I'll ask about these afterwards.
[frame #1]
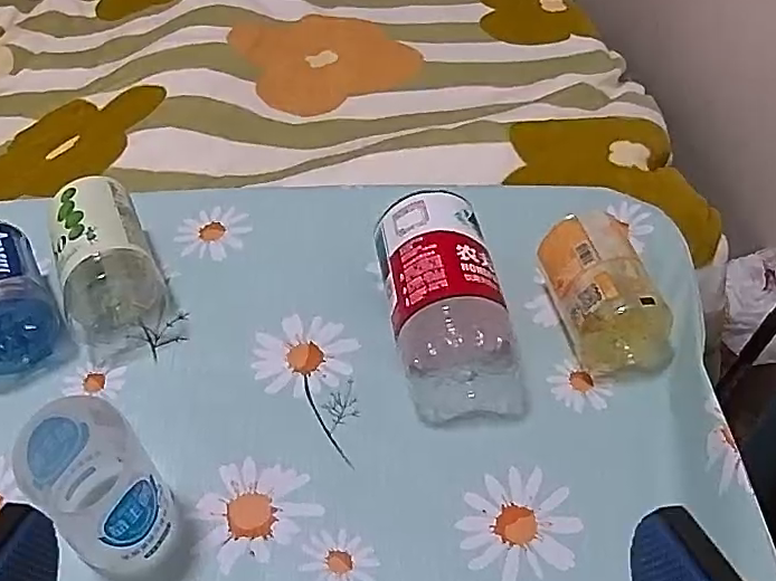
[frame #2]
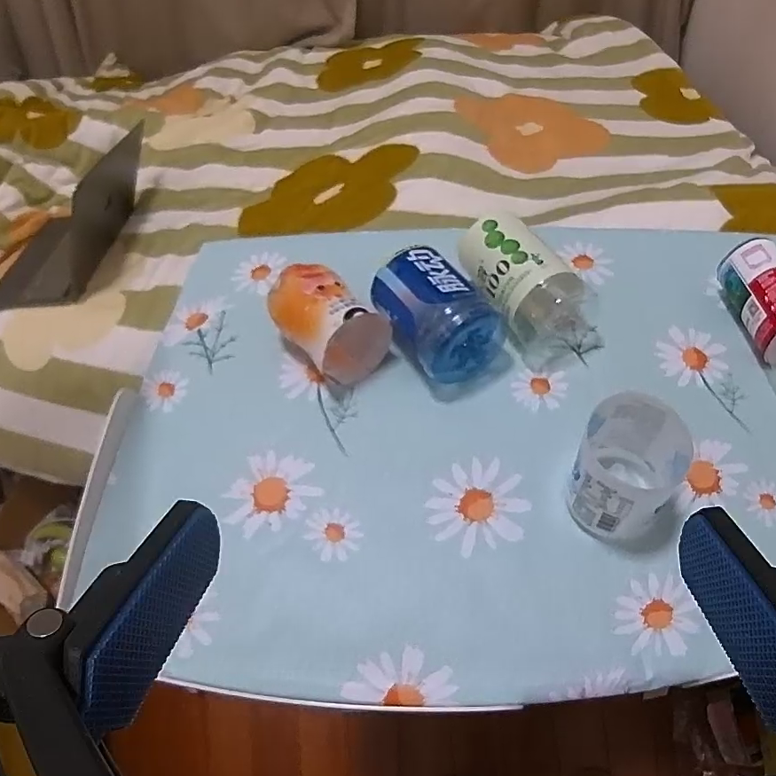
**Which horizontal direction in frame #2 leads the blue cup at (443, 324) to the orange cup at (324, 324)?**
left

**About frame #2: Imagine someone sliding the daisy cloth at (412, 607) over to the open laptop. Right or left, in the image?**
left

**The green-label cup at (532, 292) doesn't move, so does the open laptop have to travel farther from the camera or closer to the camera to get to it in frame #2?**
closer

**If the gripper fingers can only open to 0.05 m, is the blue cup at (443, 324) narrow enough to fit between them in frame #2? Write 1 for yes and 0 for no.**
0

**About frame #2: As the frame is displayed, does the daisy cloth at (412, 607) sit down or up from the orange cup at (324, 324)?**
down

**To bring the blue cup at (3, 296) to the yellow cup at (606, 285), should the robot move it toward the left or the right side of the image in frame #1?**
right

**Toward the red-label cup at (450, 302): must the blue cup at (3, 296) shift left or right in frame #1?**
right

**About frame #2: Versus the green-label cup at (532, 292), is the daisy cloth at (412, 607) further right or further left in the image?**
left

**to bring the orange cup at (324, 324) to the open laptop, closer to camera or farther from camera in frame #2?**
farther

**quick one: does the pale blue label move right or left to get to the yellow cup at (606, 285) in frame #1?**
right

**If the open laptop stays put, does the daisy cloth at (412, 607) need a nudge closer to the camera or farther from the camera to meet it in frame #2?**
farther

